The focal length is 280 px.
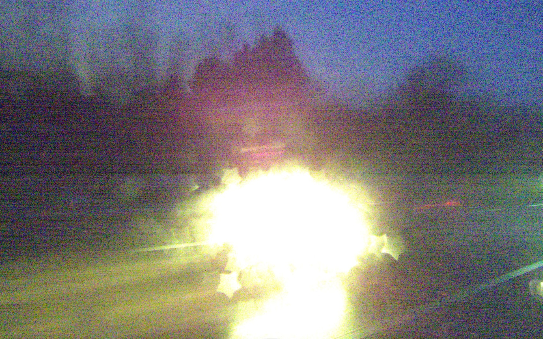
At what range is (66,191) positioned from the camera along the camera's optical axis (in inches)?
428

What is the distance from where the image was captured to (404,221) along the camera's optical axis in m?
5.10

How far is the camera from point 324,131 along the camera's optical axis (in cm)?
1975

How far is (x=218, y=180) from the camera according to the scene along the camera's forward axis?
14484mm

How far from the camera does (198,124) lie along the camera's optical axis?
17292 millimetres

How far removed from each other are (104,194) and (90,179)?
1356mm

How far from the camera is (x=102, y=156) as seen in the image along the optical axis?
13.0m

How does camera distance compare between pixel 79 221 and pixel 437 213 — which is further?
pixel 79 221

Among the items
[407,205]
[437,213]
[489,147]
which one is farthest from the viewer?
[489,147]

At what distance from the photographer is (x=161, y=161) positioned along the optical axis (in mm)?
14314

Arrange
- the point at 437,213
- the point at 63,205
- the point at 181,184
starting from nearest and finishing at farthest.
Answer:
the point at 437,213
the point at 63,205
the point at 181,184

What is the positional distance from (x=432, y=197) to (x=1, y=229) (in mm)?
10252

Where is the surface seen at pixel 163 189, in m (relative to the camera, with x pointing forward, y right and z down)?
(12.39, -4.91, 0.78)

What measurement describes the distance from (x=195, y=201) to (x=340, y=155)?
11314 mm

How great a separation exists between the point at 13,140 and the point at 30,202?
10.2 ft

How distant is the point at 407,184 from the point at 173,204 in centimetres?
915

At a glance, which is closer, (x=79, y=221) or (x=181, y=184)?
(x=79, y=221)

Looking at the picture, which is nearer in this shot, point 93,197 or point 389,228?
point 389,228

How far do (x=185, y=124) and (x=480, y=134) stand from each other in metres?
29.5

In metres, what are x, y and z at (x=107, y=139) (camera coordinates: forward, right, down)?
(13.15, -7.82, -1.44)

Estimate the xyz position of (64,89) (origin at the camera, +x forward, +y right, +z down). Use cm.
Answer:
(1512, -1138, -427)

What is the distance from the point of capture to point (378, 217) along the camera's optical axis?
477 centimetres

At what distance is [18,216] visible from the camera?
26.9 ft
